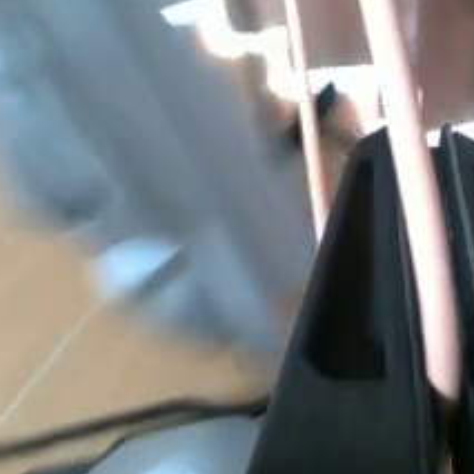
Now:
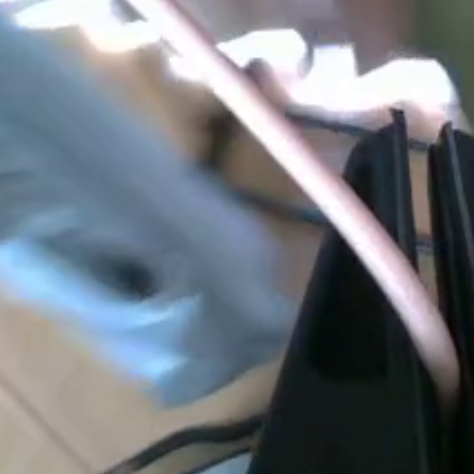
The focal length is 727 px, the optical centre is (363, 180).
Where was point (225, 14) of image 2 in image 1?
[324, 47]
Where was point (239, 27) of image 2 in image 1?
[332, 59]
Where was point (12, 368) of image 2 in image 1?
[48, 304]
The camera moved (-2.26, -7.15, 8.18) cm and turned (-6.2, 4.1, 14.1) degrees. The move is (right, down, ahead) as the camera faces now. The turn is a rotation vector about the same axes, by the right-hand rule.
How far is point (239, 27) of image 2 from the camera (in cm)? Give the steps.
Match in image 1: (332, 59)
Lens distortion: small
With the camera's turn undone = (332, 59) rotated by (6.2, -4.1, -14.1) degrees = (239, -6)
Parallax in y = -6 - 27 = -33 px
Pixels from centre = -6 - 180 = -186 px
Depth = (focal length * move down - pixels from centre * move ahead) / parallax = (727 * (-7.15) - (-186) * 8.18) / (-33) = (-5198.05 - (-1521.48)) / (-33) = -3676.57 / (-33) = 111.4 cm
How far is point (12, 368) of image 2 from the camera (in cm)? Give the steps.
Match in image 1: (48, 304)
Lens distortion: small
With the camera's turn undone = (48, 304) rotated by (6.2, -4.1, -14.1) degrees = (22, 308)
Parallax in y = 308 - 368 = -60 px
Pixels from centre = 308 - 180 = 128 px
Depth = (focal length * move down - pixels from centre * move ahead) / parallax = (727 * (-7.15) - 128 * 8.18) / (-60) = (-5198.05 - 1047.04) / (-60) = -6245.09 / (-60) = 104.1 cm
